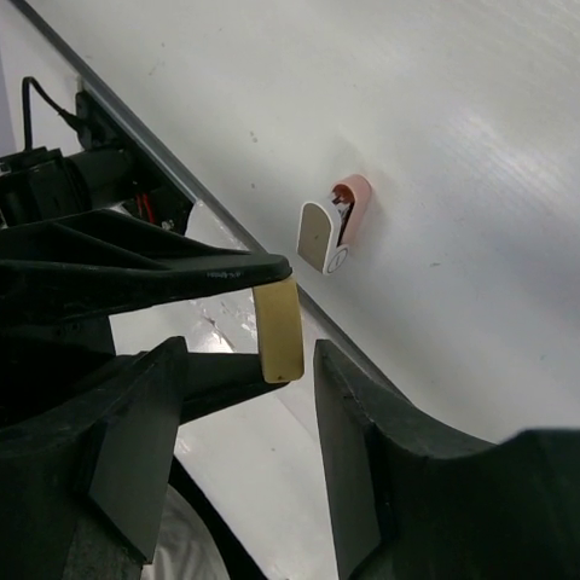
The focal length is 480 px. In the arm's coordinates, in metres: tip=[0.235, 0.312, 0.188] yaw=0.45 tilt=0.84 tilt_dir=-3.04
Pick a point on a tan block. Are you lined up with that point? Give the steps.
Tan block: pixel (278, 332)
Spot straight below the gripper: (493, 194)
Error right in the picture ≈ 0.006 m, ignoring height (the point only appears left of the landing spot because of the viewpoint)
Error up in the picture ≈ 0.006 m, ignoring height (the point only appears below the landing spot because of the viewpoint)
Picture right, in the arm's axes = (cos(yaw), sin(yaw)) = (cos(0.45), sin(0.45)) = (0.900, 0.435)
Picture up, in the arm's axes = (-sin(yaw), cos(yaw)) = (-0.435, 0.900)
Move = error right · picture right + error up · picture up = 0.006 · (0.900, 0.435) + 0.006 · (-0.435, 0.900) = (0.003, 0.008) m
Goal = tip + move = (0.235, 0.312) + (0.003, 0.008) = (0.238, 0.320) m
Distance to move = √(0.003² + 0.008²) = 0.009 m
Lined up (within 0.02 m)? 0.009 < 0.02, so yes
